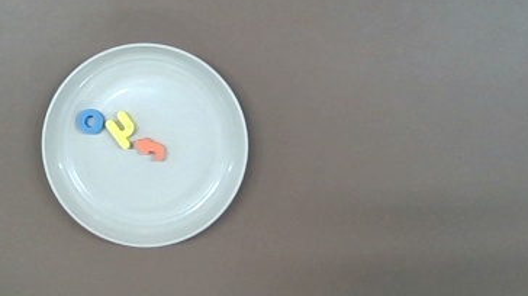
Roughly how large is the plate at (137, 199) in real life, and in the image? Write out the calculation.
Real size ≈ 19.8 cm
Edge pixels: (42, 145), (247, 145)
Apparent size = 247 - 42 = 205 px
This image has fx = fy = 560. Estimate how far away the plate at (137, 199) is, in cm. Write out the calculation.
Distance = focal length · real size / apparent size = 560 · 19.8 / 205 = 54.1 cm
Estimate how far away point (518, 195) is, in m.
0.58
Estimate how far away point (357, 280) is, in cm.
58.8
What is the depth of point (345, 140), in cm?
56.9
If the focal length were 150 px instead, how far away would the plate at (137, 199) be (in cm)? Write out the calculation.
Distance = focal length · real size / apparent size = 150 · 19.8 / 205 = 14.5 cm
